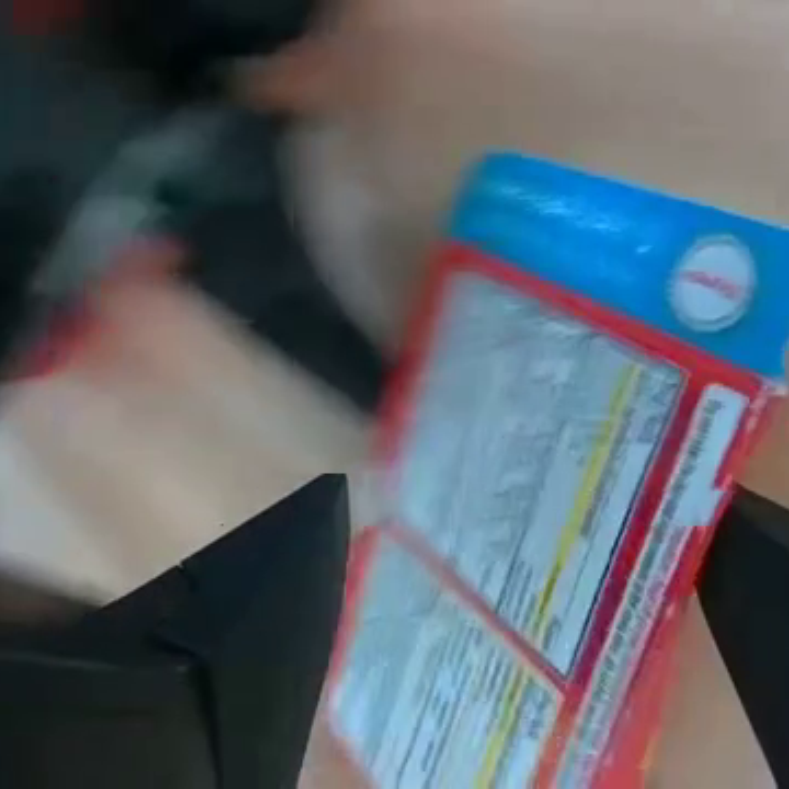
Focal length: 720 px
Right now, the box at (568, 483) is 0.7 cm from the gripper tips.
